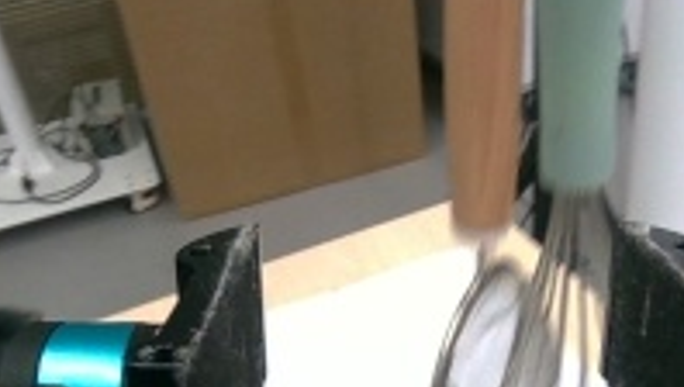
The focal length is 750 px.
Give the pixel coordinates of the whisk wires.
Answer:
[568,278]

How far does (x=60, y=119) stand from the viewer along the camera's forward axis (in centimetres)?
253.1

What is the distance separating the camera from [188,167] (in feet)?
6.676

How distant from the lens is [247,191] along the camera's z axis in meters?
2.108

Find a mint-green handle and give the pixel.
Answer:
(582, 12)

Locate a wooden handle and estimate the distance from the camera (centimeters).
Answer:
(485, 32), 17.4 centimeters

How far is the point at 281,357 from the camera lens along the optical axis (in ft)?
2.010

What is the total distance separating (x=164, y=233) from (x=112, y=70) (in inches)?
30.64

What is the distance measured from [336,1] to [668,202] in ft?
6.137

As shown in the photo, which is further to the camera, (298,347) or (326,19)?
(326,19)

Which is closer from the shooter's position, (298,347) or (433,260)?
(298,347)

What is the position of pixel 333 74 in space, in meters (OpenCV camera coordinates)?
(-0.022, -0.316, 2.049)

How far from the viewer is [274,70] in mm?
1997

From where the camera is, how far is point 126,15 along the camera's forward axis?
183.6 cm

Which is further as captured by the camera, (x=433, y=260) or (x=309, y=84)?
(x=309, y=84)

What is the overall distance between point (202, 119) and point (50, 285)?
22.46 inches

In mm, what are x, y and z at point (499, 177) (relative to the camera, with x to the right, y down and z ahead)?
(40, -4, 192)

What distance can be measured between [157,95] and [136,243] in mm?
395

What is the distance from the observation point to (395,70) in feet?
6.922

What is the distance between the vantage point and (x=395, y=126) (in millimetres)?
2181
